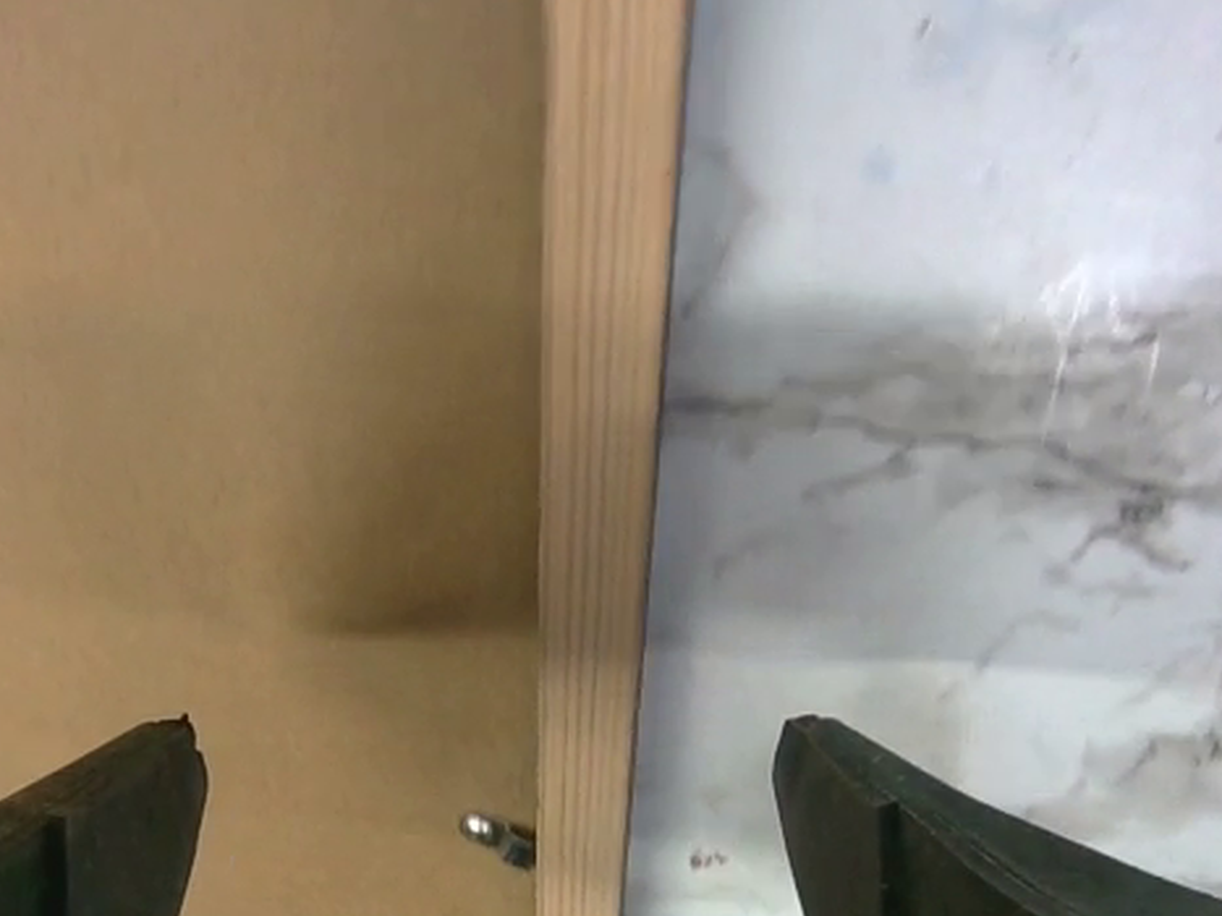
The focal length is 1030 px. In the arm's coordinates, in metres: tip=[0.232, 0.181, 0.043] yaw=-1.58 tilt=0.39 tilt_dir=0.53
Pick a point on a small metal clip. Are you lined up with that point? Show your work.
Small metal clip: pixel (514, 841)
Spot straight below the gripper: (527, 642)
Offset right in the image ≈ -0.004 m
Offset up in the image ≈ -0.044 m
Image right, in the arm's axes = (cos(yaw), sin(yaw)) = (cos(-1.58), sin(-1.58)) = (-0.009, -1.000)
Image up, in the arm's axes = (-sin(yaw), cos(yaw)) = (1.000, -0.009)
Move = offset right · image right + offset up · image up = -0.004 · (-0.009, -1.000) + (-0.044) · (1.000, -0.009) = (-0.044, 0.004) m
Target = tip + move = (0.232, 0.181) + (-0.044, 0.004) = (0.188, 0.185) m
Distance to move = √((-0.044)² + 0.004²) = 0.044 m
Lined up (within 0.02 m)? 0.044 ≥ 0.02, so no
